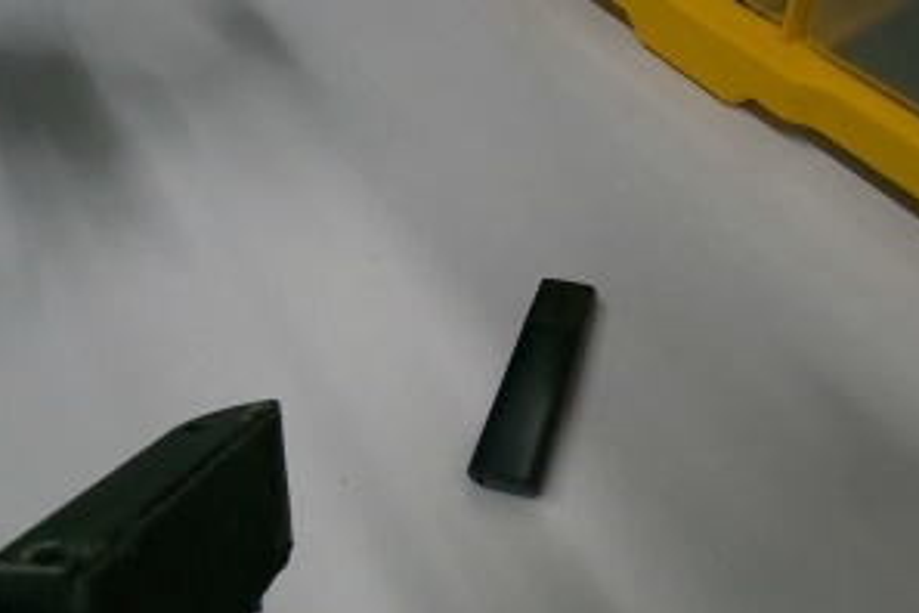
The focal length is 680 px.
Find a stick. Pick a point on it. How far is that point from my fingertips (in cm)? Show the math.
Where the fingertips would meet: at (599, 410), depth ≈ 11.2 cm
Stick: at (536, 385), depth ≈ 17.0 cm
Forward = object depth − fingertip depth = 17.0 − 11.2 = 5.8 cm
Right of the fingertips ≈ -1.1 cm
Down from the fingertips ≈ -0.3 cm
Total distance = √(forward² + right² + down²) = √(5.8² + (-1.1)² + (-0.3)²) = 5.9 cm
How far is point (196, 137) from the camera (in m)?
0.252
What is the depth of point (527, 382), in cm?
17.1
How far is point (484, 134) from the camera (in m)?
0.237
